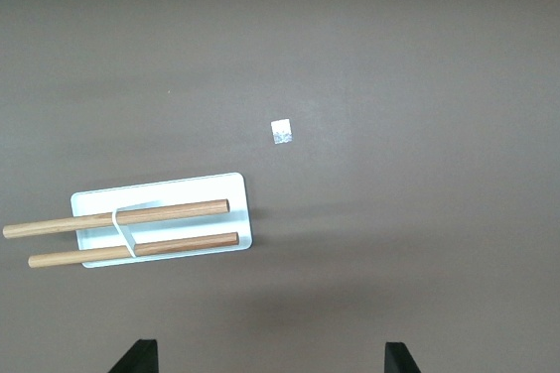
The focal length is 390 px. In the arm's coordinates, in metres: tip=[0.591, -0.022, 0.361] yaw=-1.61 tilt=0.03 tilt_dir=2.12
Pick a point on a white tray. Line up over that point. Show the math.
White tray: pixel (219, 186)
Where the gripper would land: (297, 220)
Gap right in the image ~ -0.105 m
Gap up in the image ~ 0.048 m
Image right, in the arm's axes = (cos(yaw), sin(yaw)) = (cos(-1.61), sin(-1.61)) = (-0.039, -0.999)
Image up, in the arm's axes = (-sin(yaw), cos(yaw)) = (0.999, -0.039)
Move = gap right * image right + gap up * image up = -0.105 * (-0.039, -0.999) + 0.048 * (0.999, -0.039) = (0.052, 0.103) m
Goal = tip + move = (0.591, -0.022) + (0.052, 0.103) = (0.643, 0.081) m
Length of the move = sqrt(0.052**2 + 0.103**2) = 0.115 m
Already lined up (within 0.02 m)? 0.115 >= 0.02, so no
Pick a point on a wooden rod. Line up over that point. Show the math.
Wooden rod: pixel (219, 206)
Where the gripper would land: (297, 220)
Gap right in the image ~ -0.075 m
Gap up in the image ~ 0.035 m
Image right, in the arm's axes = (cos(yaw), sin(yaw)) = (cos(-1.61), sin(-1.61)) = (-0.039, -0.999)
Image up, in the arm's axes = (-sin(yaw), cos(yaw)) = (0.999, -0.039)
Move = gap right * image right + gap up * image up = -0.075 * (-0.039, -0.999) + 0.035 * (0.999, -0.039) = (0.038, 0.074) m
Goal = tip + move = (0.591, -0.022) + (0.038, 0.074) = (0.629, 0.052) m
Length of the move = sqrt(0.038**2 + 0.074**2) = 0.083 m
Already lined up (within 0.02 m)? 0.083 >= 0.02, so no
